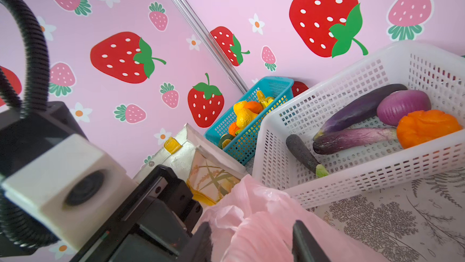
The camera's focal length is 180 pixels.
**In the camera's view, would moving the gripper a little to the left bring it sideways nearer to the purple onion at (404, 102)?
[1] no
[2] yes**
1

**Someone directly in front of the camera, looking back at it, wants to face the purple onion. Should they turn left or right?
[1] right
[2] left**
2

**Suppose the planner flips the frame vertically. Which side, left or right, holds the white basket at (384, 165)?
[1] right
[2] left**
1

